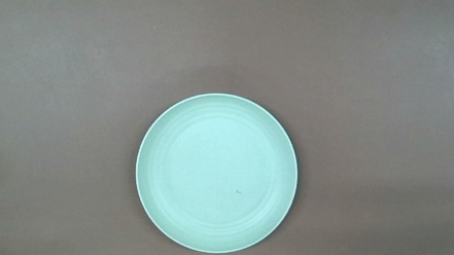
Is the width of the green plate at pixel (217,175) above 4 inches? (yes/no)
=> Yes
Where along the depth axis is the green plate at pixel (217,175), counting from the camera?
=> Roughly 576 millimetres
